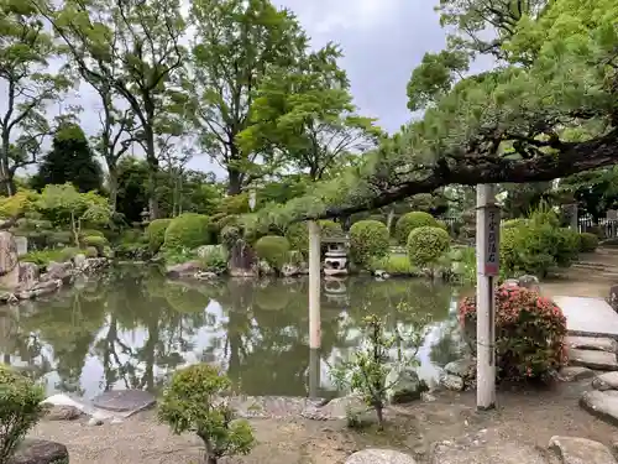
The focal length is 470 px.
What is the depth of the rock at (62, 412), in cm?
376.7
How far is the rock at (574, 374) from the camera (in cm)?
394.3
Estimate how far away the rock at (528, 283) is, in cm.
624.0
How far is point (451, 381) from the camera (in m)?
4.035
